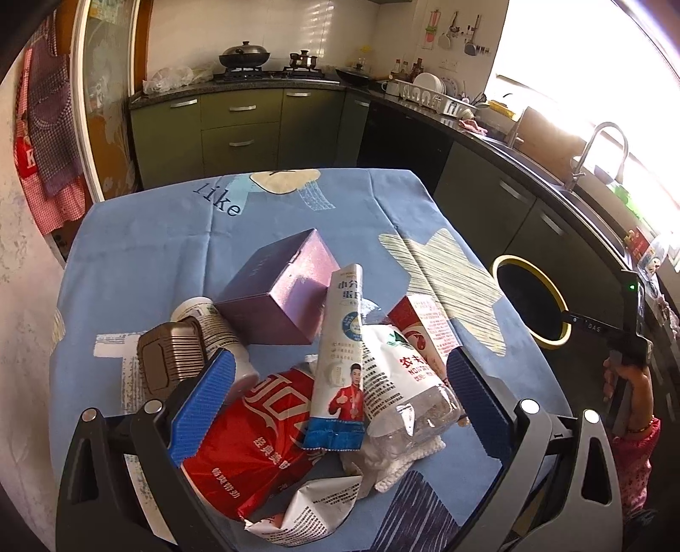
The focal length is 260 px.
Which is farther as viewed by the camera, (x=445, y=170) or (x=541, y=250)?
(x=445, y=170)

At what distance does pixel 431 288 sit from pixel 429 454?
0.652ft

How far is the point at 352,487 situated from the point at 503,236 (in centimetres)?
91.6

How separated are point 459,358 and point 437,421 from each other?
68 millimetres

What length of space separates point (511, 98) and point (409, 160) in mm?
797

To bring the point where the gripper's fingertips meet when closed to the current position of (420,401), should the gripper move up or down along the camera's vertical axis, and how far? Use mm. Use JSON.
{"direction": "down", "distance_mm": 37}

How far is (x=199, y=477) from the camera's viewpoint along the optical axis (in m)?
0.097

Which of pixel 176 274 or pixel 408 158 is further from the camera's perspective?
pixel 408 158

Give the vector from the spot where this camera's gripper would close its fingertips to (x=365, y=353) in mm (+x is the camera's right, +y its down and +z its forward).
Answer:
(19, 13, 36)

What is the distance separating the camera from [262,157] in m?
1.422

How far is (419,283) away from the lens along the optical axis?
314 millimetres

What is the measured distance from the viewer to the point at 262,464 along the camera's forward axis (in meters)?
0.112

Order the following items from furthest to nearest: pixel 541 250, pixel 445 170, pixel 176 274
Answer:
pixel 445 170, pixel 541 250, pixel 176 274

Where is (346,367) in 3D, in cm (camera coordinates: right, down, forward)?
(0.5, 5.1, 14.5)

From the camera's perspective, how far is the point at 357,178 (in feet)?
1.449

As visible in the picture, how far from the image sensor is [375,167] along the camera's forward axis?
4.333 feet

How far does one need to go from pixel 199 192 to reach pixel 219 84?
122.8 centimetres

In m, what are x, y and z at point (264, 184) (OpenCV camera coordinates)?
(-0.113, -0.147, 0.377)

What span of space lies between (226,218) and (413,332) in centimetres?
28.6

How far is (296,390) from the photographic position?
0.147 meters

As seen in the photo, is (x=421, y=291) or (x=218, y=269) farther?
(x=421, y=291)

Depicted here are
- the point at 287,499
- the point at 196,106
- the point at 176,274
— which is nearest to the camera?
the point at 287,499

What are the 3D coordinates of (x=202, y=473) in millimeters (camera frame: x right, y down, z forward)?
(-73, 106, 99)

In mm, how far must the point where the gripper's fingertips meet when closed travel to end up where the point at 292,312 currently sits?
53

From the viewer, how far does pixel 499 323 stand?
0.291m

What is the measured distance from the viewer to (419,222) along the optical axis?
1.342ft

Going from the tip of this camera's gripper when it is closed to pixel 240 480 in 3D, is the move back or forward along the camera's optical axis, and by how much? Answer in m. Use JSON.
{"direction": "back", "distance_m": 0.028}
